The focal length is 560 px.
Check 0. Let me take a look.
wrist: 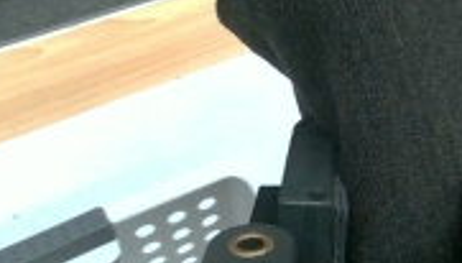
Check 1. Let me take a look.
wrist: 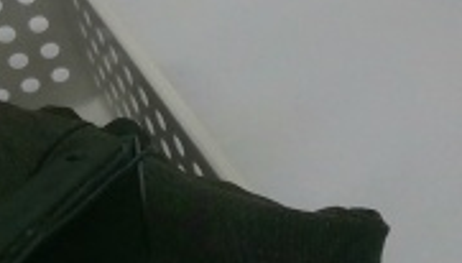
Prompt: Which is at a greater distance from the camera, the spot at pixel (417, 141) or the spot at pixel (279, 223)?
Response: the spot at pixel (417, 141)

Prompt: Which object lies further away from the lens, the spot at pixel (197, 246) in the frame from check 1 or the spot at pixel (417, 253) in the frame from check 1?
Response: the spot at pixel (417, 253) in the frame from check 1

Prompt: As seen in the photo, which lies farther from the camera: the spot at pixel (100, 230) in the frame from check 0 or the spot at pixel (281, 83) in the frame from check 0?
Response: the spot at pixel (281, 83) in the frame from check 0

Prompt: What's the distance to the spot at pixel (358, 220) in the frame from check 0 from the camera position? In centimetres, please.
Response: 8.7 cm

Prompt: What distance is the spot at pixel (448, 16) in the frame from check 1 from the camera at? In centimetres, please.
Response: 35.2 cm

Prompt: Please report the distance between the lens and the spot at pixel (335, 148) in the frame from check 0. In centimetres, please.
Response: 9.3 cm

